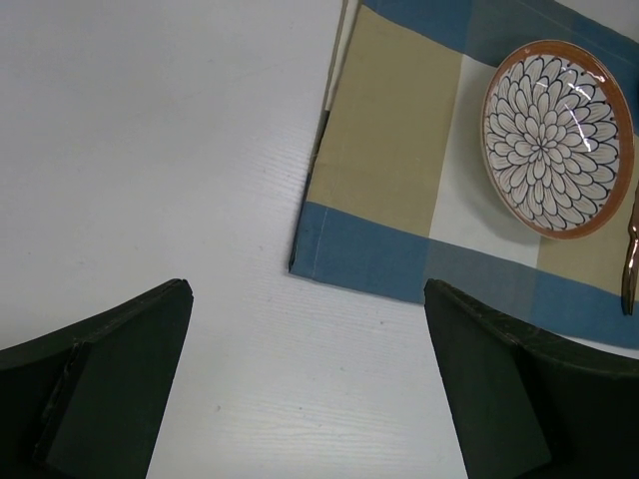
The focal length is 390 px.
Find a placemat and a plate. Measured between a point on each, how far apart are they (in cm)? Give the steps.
Placemat: at (402, 210), depth ≈ 37.6 cm
Plate: at (557, 139), depth ≈ 43.1 cm
Gap across the image ≈ 20.3 cm
Depth gap = 43.1 - 37.6 = 5.5 cm
Distance = √(gap across the image² + depth gap²) = √(20.3² + 5.5²) = 21.0 cm
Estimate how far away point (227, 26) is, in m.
0.332
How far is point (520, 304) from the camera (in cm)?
41.7
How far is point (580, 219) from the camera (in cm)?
41.8
